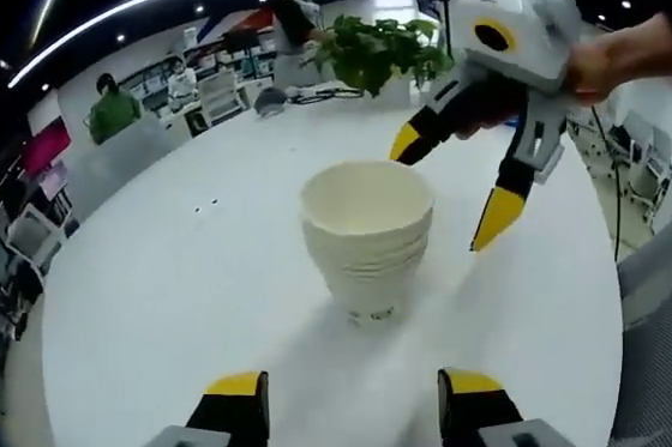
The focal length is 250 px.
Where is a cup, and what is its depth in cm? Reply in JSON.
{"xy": [367, 210], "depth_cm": 16.9}
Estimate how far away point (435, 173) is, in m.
0.369
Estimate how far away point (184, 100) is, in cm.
222.5
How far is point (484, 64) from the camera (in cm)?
13.5
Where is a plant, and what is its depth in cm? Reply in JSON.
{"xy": [365, 54], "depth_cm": 48.8}
